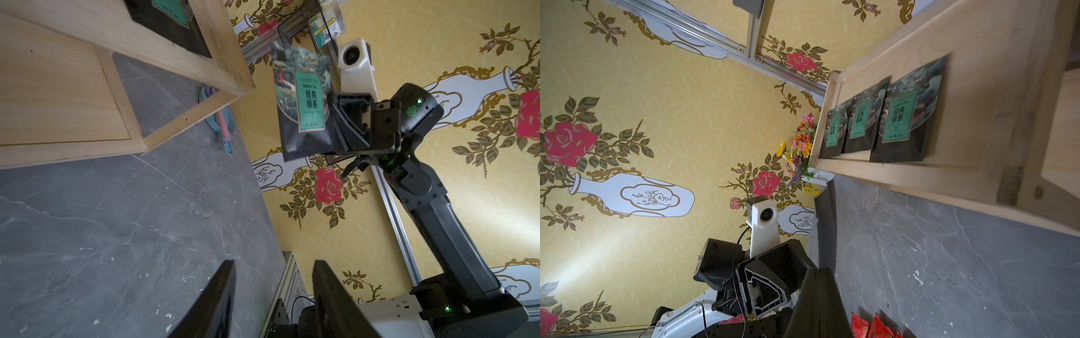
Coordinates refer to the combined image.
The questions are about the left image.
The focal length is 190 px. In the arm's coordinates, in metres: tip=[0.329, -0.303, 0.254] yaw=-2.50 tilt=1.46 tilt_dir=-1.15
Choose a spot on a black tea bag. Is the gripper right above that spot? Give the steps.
Black tea bag: at (304, 99)
Going straight down, the gripper lands at: (31, 328)
Offset right in the picture ≈ -0.014 m, ignoring height (the point only appears right of the landing spot because of the viewpoint)
Offset up in the picture ≈ 0.122 m
Picture right, in the arm's axes = (cos(yaw), sin(yaw)) = (cos(-2.50), sin(-2.50)) = (-0.801, -0.598)
Picture up, in the arm's axes = (-sin(yaw), cos(yaw)) = (0.598, -0.801)
Move = offset right × picture right + offset up × picture up = -0.014 × (-0.801, -0.598) + 0.122 × (0.598, -0.801) = (0.084, -0.089) m
New position = tip + move = (0.329, -0.303) + (0.084, -0.089) = (0.413, -0.392) m
Distance to move = √(0.084² + (-0.089)²) = 0.122 m
Lined up (within 0.02 m)? 0.122 ≥ 0.02, so no
